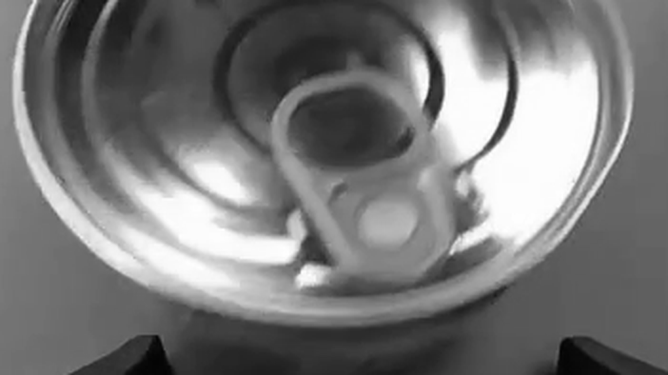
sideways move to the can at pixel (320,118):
8 mm to the left
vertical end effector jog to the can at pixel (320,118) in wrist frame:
44 mm up
